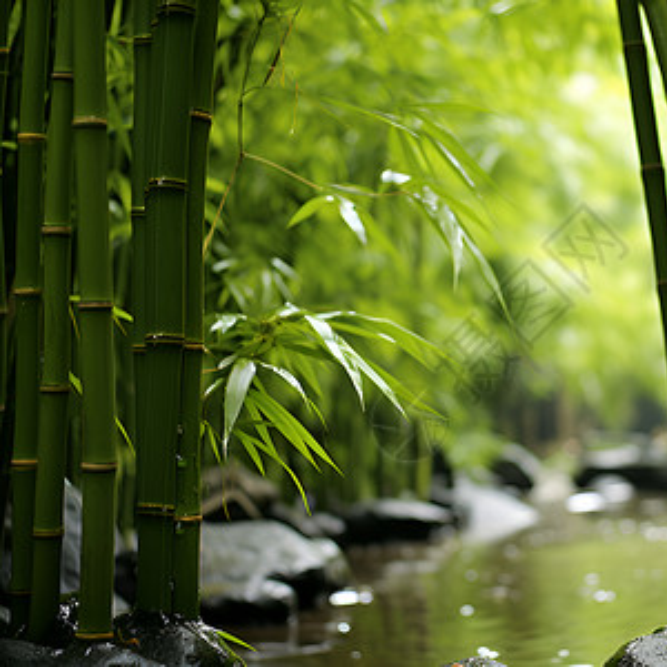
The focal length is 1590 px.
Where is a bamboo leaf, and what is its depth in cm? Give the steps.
Pixel: (236, 394)
Edge pixels: (223, 445), (247, 359)
Size in the image = √((247 − 223)² + (445 − 359)²) = 89 px
True size ≈ 15.1 cm
Depth = focal length × true size / size in the image = 1590 × 15.1 / 89 = 269.8 cm
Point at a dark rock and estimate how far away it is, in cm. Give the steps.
Pixel: (265, 570)
Edge pixels: (203, 572), (347, 568)
Size in the image = √((347 − 203)² + (572 − 568)²) = 144 px
True size ≈ 44.0 cm
Depth = focal length × true size / size in the image = 1590 × 44.0 / 144 = 485.8 cm
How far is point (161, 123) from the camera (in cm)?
260.4
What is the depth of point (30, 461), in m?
2.682
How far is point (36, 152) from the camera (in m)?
2.698
